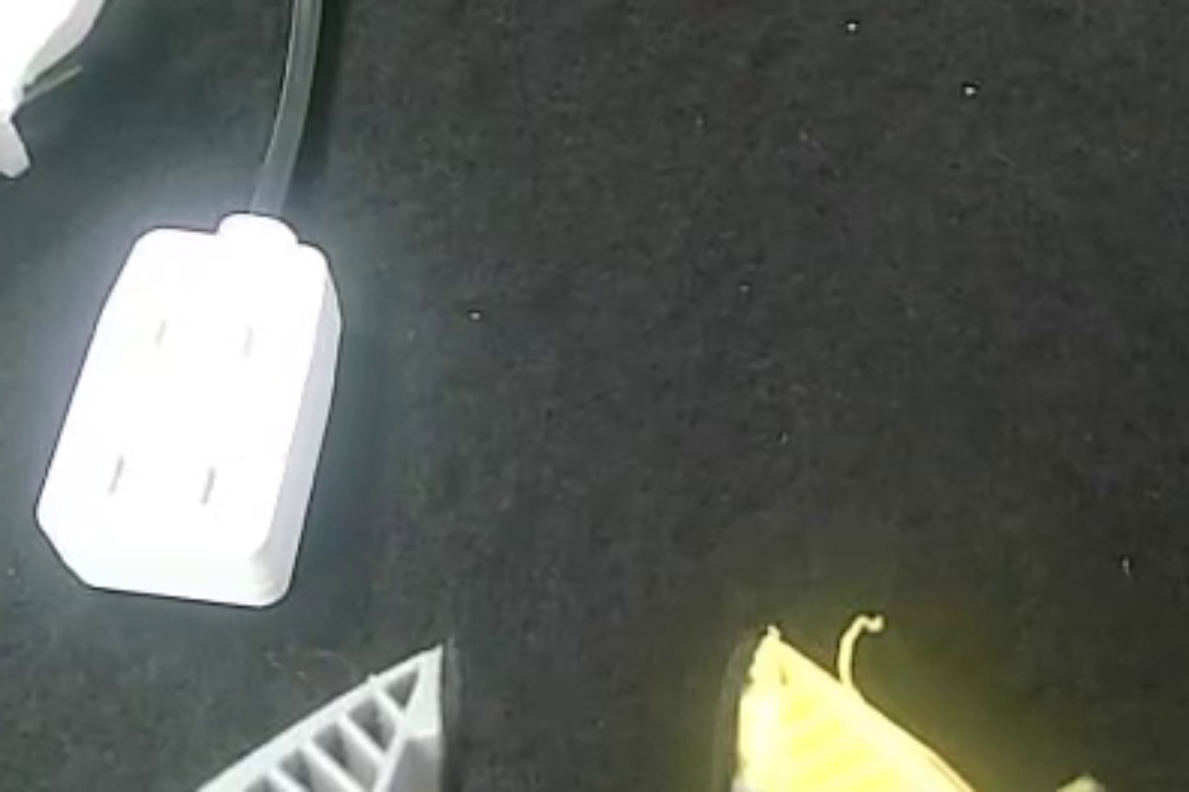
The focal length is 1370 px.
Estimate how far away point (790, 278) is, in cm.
21.2
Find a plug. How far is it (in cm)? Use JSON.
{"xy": [179, 486], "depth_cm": 17.3}
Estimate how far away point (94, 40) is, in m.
0.23
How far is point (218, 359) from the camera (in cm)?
18.1
